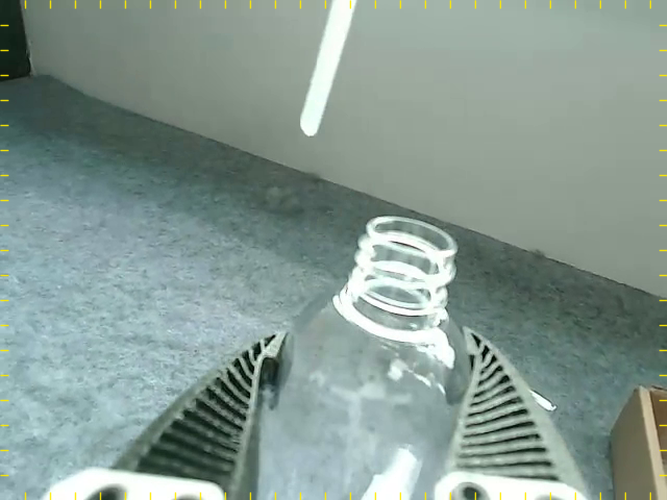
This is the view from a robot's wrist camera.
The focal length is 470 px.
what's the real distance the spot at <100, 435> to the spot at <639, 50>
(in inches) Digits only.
17.1
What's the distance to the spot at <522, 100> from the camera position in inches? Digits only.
15.9
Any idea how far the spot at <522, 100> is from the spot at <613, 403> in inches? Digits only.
9.8
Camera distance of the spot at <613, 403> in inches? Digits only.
11.9
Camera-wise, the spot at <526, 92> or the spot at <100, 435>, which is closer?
spot at <100, 435>
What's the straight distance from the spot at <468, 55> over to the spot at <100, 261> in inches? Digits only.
13.4
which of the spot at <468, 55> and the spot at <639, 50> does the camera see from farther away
spot at <468, 55>
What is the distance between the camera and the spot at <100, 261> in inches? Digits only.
13.5
